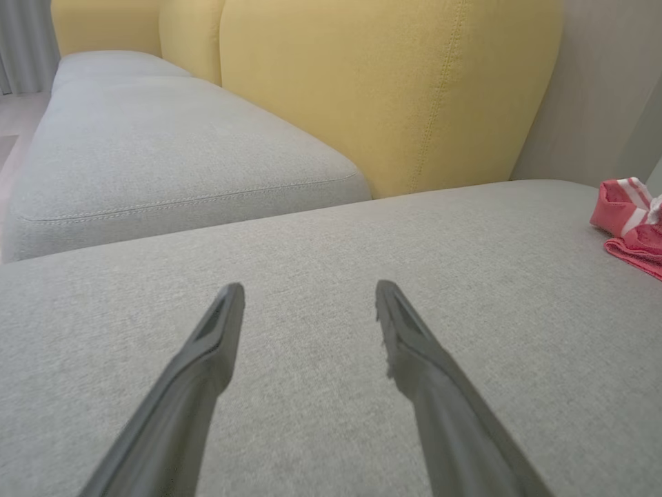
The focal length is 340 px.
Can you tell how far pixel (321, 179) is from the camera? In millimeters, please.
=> 562 millimeters
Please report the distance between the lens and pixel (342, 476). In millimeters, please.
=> 136 millimeters
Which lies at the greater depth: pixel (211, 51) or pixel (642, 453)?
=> Pixel (211, 51)
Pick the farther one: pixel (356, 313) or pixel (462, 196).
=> Pixel (462, 196)
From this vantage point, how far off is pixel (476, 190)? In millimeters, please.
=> 490 millimeters
